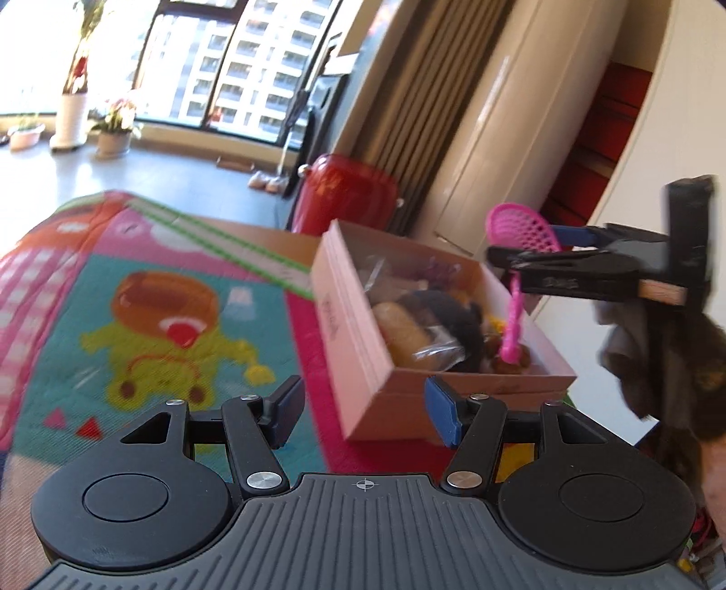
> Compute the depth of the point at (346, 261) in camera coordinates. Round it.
~10 inches
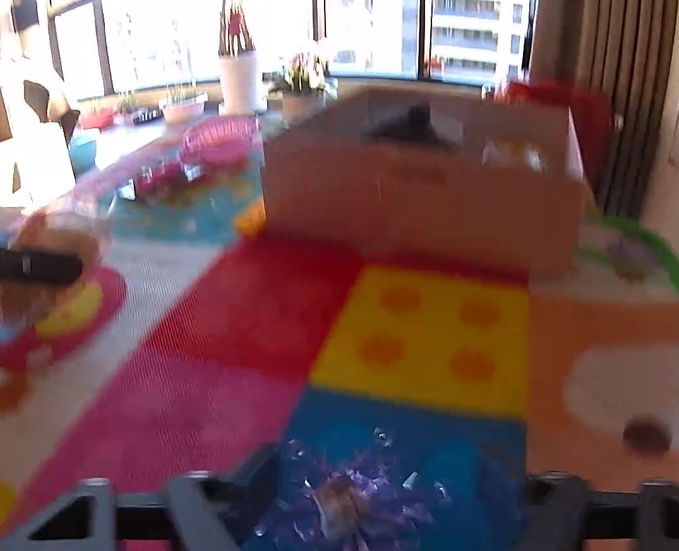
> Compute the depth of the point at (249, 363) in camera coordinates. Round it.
~8 inches
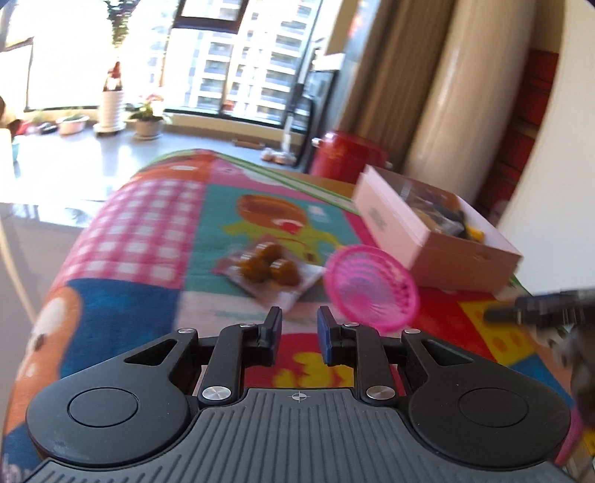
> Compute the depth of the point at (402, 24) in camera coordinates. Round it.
~31 inches
